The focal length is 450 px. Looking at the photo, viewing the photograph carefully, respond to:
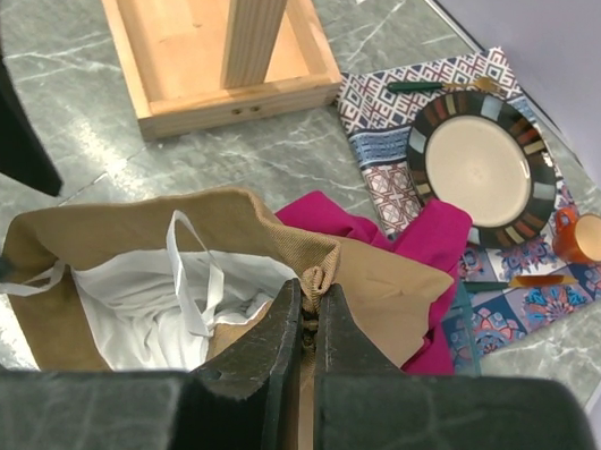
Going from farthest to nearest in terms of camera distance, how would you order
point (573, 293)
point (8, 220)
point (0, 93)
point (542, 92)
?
point (542, 92) > point (573, 293) > point (8, 220) > point (0, 93)

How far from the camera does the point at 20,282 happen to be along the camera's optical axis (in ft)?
0.94

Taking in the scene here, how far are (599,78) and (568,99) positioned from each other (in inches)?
2.17

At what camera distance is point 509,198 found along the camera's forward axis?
585mm

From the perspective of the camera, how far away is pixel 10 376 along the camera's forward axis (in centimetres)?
3.6

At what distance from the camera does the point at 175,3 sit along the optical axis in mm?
572

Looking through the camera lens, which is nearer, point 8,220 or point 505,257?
point 8,220

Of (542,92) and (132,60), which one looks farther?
(542,92)

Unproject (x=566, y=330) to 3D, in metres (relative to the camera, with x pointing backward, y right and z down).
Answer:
(-0.563, 0.353, 0.140)

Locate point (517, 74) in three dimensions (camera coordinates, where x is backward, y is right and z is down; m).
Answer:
(-0.670, 0.335, -0.233)

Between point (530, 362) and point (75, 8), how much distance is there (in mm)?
705

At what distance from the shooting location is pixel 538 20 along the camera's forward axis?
0.60 meters

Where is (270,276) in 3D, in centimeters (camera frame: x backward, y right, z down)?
(-17.7, -1.2, 2.0)

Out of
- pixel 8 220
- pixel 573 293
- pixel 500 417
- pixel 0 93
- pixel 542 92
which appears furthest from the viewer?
pixel 542 92

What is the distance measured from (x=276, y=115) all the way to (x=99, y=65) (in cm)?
21.1

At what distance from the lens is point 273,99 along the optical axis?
52.4 centimetres

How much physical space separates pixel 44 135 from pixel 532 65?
0.65 meters

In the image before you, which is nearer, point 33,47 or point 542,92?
point 33,47

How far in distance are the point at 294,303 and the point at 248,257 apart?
6.5 cm

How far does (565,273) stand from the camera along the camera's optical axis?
0.58m

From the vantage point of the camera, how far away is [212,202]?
17.9 centimetres

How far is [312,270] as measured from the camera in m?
0.14

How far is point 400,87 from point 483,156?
0.486 ft
